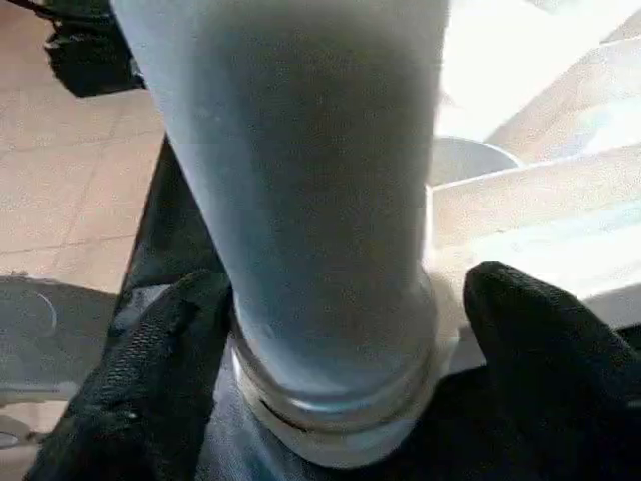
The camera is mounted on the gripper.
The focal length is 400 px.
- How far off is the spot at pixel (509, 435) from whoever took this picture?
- Approx. 12.5 centimeters.
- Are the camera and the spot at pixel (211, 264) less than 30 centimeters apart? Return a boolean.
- True
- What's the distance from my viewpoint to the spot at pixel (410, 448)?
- Approx. 12.6 centimeters.
